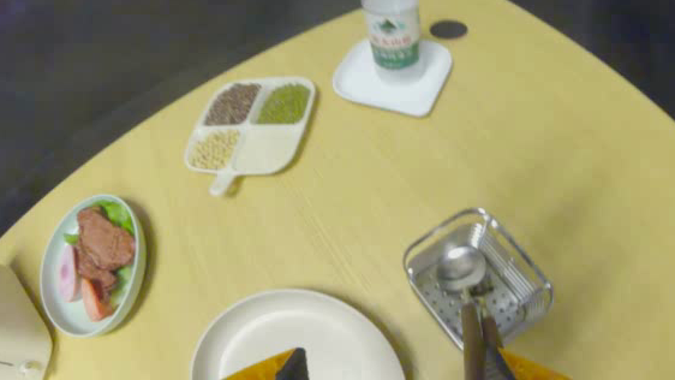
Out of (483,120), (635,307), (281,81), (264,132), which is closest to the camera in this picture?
(635,307)

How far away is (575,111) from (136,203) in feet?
1.928

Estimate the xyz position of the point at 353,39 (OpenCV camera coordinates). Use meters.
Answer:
(0.017, -0.277, 0.592)

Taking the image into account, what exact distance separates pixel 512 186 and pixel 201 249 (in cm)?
35.0

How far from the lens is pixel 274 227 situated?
0.420 m

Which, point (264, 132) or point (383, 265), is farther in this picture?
point (264, 132)

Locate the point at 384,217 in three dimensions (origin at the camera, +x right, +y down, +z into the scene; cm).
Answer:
(4.8, 3.1, 39.8)

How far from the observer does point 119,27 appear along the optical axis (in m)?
0.512

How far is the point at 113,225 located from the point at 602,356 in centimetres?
55.9

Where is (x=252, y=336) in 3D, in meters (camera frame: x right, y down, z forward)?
(-0.085, 0.154, 0.342)

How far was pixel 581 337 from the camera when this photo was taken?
0.915 feet

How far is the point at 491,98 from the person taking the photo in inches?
18.05

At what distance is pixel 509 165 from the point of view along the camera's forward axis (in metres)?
0.397

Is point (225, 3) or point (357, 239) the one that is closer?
point (357, 239)

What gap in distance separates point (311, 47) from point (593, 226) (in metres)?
0.507

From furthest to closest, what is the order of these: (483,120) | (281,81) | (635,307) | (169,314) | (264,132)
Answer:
1. (281,81)
2. (264,132)
3. (483,120)
4. (169,314)
5. (635,307)

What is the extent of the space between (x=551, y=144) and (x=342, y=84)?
28.6 cm

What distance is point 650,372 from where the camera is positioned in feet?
0.780

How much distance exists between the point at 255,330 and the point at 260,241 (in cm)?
11.1

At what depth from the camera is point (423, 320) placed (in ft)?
1.078

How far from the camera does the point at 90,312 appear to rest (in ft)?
1.242

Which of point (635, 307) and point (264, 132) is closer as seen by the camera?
point (635, 307)

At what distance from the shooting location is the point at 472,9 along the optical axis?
0.585 meters
